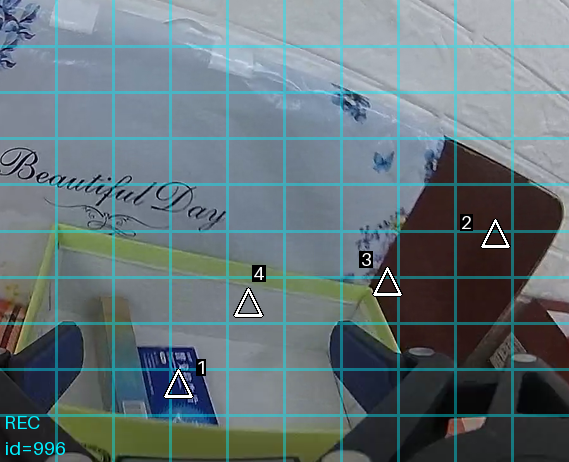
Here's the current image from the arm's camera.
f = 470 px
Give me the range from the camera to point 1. 337 mm
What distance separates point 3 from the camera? 435 mm
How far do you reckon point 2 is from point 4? 251 mm
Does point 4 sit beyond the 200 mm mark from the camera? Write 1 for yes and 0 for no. 1
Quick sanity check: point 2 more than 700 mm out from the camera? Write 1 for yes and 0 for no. 0
